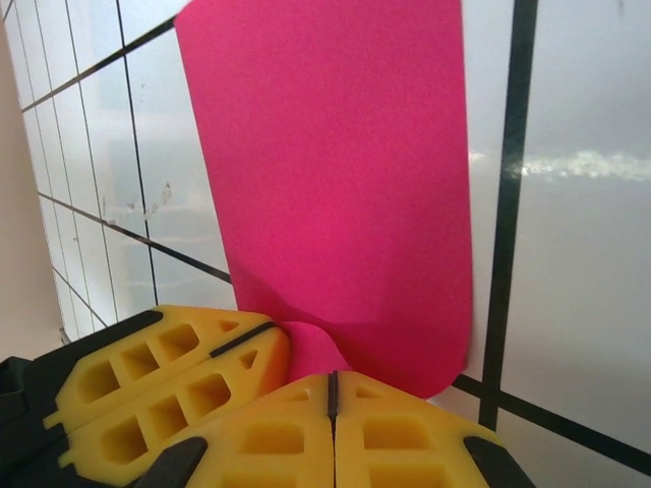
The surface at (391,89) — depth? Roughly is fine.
About 9 cm.
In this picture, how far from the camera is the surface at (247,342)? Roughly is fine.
12 cm from the camera.
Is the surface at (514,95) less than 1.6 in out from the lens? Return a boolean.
false
